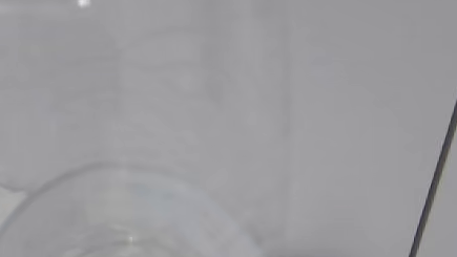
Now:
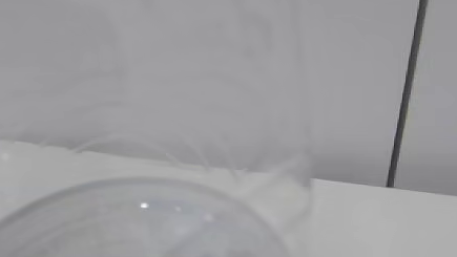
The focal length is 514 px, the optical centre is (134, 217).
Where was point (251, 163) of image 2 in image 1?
out of view
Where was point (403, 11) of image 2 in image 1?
[425, 157]
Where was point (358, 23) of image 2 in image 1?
[384, 160]
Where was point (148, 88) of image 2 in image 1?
[187, 182]
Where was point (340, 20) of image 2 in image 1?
[368, 155]
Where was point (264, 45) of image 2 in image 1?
[297, 164]
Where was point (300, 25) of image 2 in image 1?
[332, 153]
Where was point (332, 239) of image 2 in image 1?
out of view
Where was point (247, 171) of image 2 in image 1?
out of view
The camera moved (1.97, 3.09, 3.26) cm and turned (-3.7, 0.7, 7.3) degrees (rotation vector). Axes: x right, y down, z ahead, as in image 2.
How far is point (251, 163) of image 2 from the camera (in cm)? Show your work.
Same point in image 1: out of view, so can't triangulate
Depth: about 34.3 cm
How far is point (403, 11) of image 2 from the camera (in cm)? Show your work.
Same point in image 1: (425, 157)
Lens distortion: small
Without the rotation = (425, 157) rotated by (3.7, -0.7, -7.3) degrees = (408, 87)
Parallax in y = 87 - 11 = 76 px
Pixels from centre = 87 - 217 = -130 px
Depth = (focal length * move down - pixels from centre * move ahead) / parallax = (514 * 3.09 - (-130) * 3.26) / 76 = (1588.26 - (-423.8)) / 76 = 2012.06 / 76 = 26.5 cm
